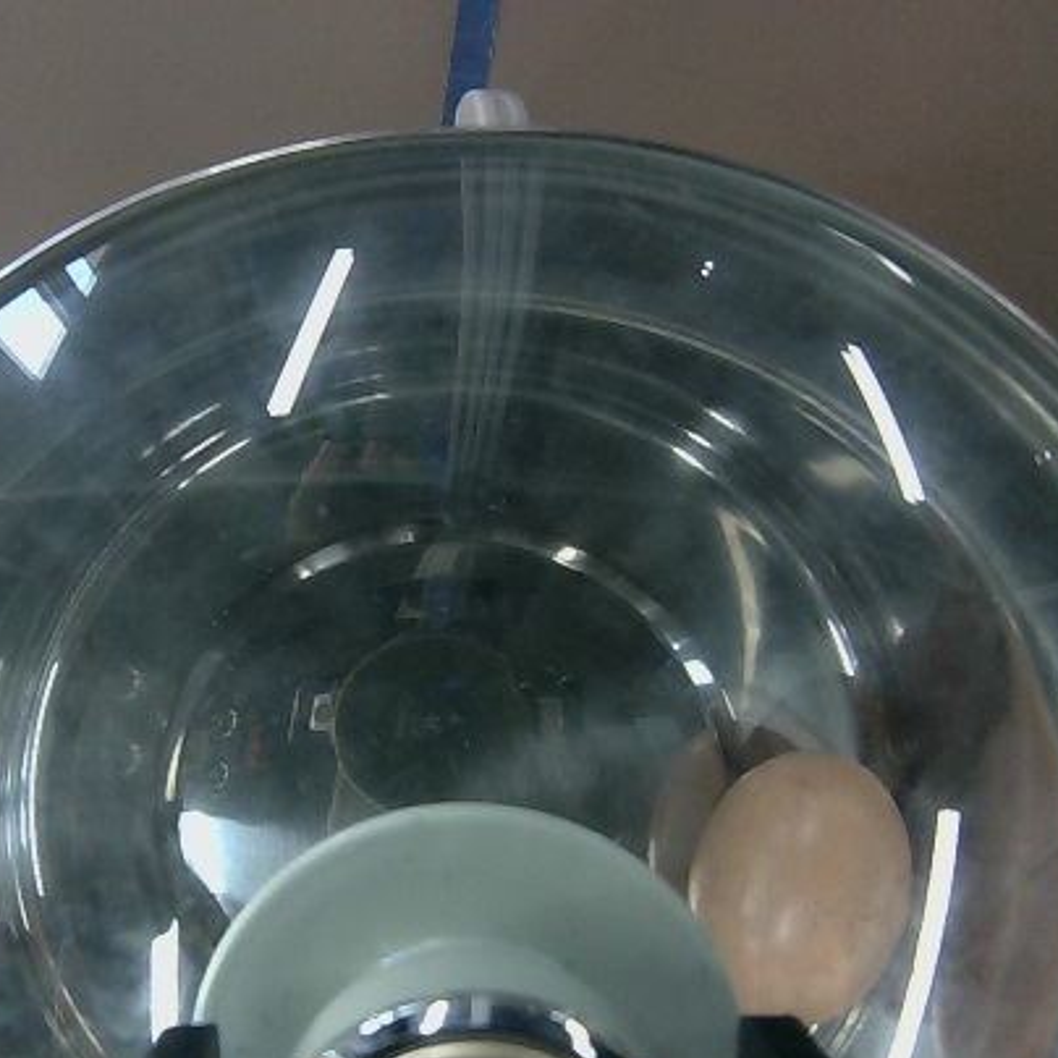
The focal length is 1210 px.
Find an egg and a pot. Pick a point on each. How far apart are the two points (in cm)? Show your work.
Egg: at (800, 891), depth ≈ 23.4 cm
Pot: at (566, 477), depth ≈ 24.2 cm
Gap across the image ≈ 9.2 cm
Depth gap = 24.2 - 23.4 = 0.8 cm
Total distance = √(gap across the image² + depth gap²) = √(9.2² + 0.8²) = 9.2 cm
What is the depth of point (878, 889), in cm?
23.0
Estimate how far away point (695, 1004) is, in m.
0.146
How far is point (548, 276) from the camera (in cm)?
19.1
